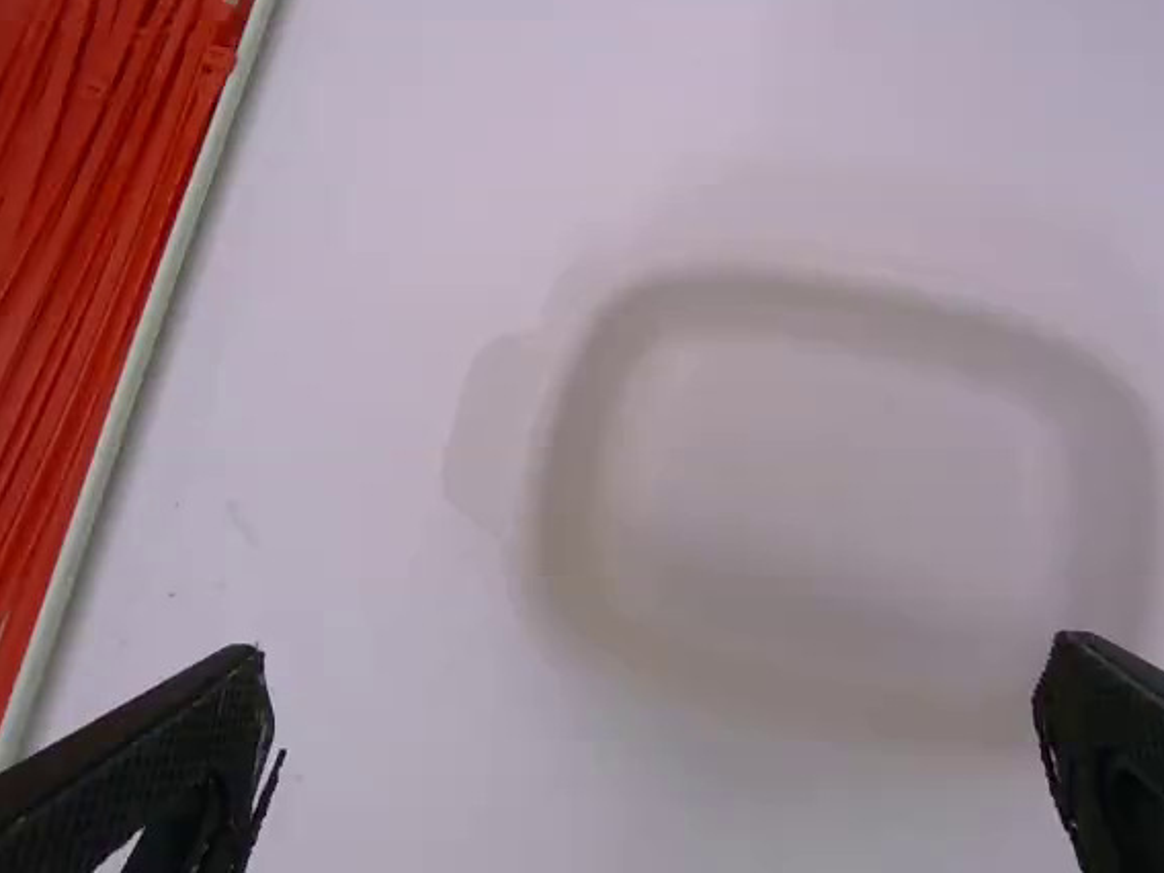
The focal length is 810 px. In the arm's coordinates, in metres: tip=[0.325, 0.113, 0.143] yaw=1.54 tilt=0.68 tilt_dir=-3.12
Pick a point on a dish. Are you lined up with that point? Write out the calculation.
Dish: at (816, 484)
Going straight down, the gripper lands at: (683, 616)
Error right in the image: about 0.045 m
Error up in the image: about 0.043 m
Image right, in the arm's axes = (cos(yaw), sin(yaw)) = (cos(1.54), sin(1.54)) = (0.031, 1.000)
Image up, in the arm's axes = (-sin(yaw), cos(yaw)) = (-1.000, 0.031)
Move = error right * image right + error up * image up = 0.045 * (0.031, 1.000) + 0.043 * (-1.000, 0.031) = (-0.042, 0.046) m
Target = tip + move = (0.325, 0.113) + (-0.042, 0.046) = (0.283, 0.159) m
Distance to move = sqrt((-0.042)^2 + 0.046^2) = 0.062 m
Lined up (within 0.02 m)? 0.062 >= 0.02, so no
